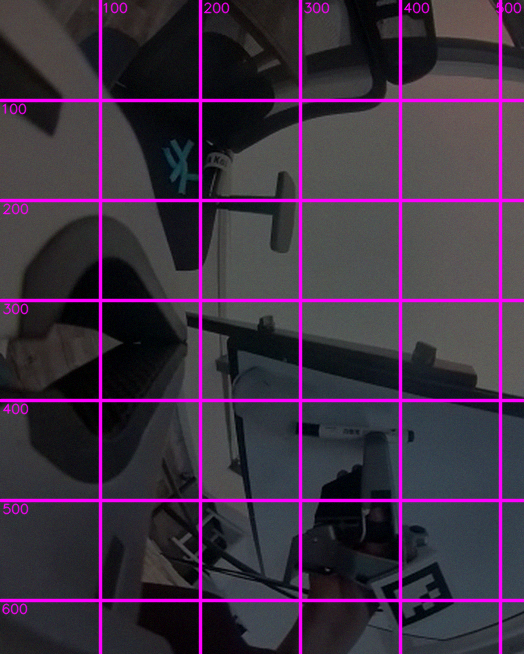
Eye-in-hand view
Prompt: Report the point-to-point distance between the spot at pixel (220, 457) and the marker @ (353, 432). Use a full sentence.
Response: Measured point to point, the spot at pixel (220, 457) and the marker @ (353, 432) are 59.0in apart.

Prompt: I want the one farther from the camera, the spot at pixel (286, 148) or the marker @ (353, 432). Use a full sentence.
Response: Ranking the spot at pixel (286, 148) and the marker @ (353, 432) by depth, the farther comes out as the spot at pixel (286, 148).

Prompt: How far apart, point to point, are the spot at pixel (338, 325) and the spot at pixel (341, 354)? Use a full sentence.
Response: The segment joining the spot at pixel (338, 325) and the spot at pixel (341, 354) has a length of 30.6in.

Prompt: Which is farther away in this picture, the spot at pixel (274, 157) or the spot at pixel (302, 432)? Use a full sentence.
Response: For the spot at pixel (274, 157) versus the spot at pixel (302, 432), the deeper object is the spot at pixel (274, 157).

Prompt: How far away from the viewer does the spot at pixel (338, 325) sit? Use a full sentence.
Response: From the lens, the spot at pixel (338, 325) is about 38.2in away.

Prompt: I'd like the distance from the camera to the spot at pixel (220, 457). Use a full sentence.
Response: As far as I can tell, the spot at pixel (220, 457) is 55.7in from the camera.

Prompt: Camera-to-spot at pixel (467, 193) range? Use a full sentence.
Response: The photo places the spot at pixel (467, 193) at a depth of 21.8in.

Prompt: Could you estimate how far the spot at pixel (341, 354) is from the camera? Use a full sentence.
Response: The spot at pixel (341, 354) is at a depth of 9.4in.

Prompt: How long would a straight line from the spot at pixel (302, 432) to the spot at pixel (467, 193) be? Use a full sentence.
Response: The straight-line distance between the spot at pixel (302, 432) and the spot at pixel (467, 193) is 40.2in.

